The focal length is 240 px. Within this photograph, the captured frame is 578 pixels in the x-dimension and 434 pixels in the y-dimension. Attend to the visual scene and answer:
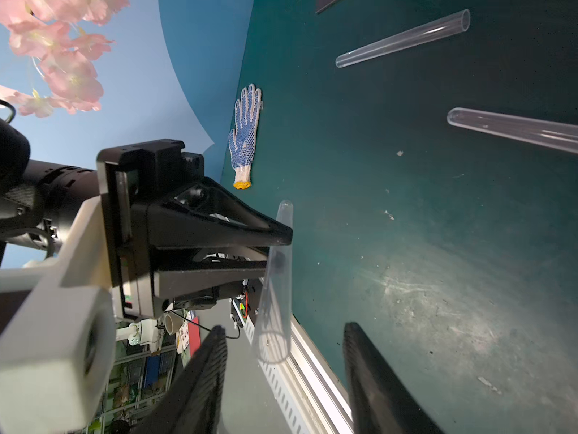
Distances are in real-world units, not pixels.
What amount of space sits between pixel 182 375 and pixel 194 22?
67.3 cm

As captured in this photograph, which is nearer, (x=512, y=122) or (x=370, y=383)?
(x=370, y=383)

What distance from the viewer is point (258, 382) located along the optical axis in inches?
17.82

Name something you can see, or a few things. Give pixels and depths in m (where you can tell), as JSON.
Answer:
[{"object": "white blue-dotted glove", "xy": [245, 135], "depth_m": 0.521}, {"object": "slim clear test tube", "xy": [279, 286]}]

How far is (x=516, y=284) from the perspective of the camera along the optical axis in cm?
18.1

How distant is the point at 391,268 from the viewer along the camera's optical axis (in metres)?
0.255

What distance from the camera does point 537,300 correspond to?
0.173 metres

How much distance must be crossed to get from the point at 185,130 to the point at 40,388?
0.649 meters

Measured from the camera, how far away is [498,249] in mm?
189

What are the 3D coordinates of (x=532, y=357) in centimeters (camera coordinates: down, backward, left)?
(8.7, -17.5, -16.2)

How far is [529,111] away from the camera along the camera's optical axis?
6.89 inches

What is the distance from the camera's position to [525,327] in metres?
0.178

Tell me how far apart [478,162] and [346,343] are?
187 millimetres

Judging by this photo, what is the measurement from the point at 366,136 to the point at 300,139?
0.125 metres

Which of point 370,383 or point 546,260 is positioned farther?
point 546,260

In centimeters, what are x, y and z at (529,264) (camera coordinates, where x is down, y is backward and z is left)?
(3.0, -17.6, -16.5)

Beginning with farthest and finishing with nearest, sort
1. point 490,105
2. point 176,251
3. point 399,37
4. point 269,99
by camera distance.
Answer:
point 269,99 > point 399,37 > point 490,105 > point 176,251

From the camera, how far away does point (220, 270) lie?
0.472 feet
